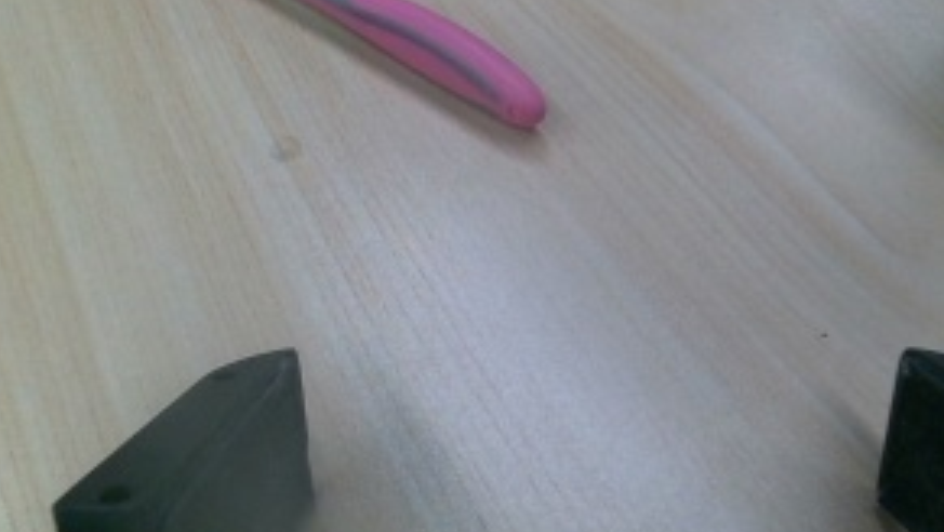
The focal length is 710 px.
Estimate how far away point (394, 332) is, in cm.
11.5
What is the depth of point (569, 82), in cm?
14.2
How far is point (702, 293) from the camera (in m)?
0.12
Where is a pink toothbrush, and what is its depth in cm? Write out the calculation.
Pixel: (400, 27)
Edge pixels: (376, 45), (402, 0)
Span in pixels = √((402 - 376)² + (45 - 0)²) = 52 px
Real span ≈ 1.0 cm
Distance = focal length · real span / span in pixels = 710 · 1.0 / 52 = 13.7 cm
